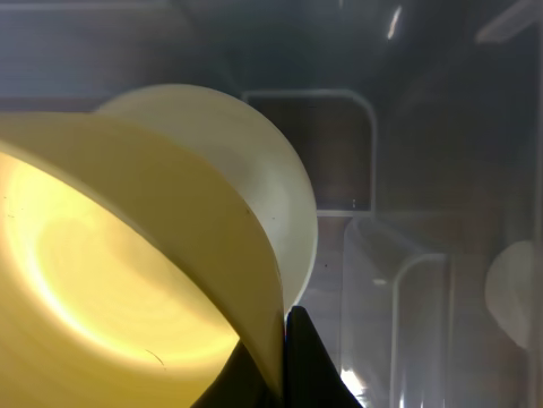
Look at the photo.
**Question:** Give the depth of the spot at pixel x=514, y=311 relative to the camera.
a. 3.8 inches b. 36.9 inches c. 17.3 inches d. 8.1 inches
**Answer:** d

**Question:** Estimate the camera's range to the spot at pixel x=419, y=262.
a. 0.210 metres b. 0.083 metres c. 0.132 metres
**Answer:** a

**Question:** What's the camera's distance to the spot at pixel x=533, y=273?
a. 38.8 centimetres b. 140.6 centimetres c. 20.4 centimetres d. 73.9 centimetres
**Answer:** c

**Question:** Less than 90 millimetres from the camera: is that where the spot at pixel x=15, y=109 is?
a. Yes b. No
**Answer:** b

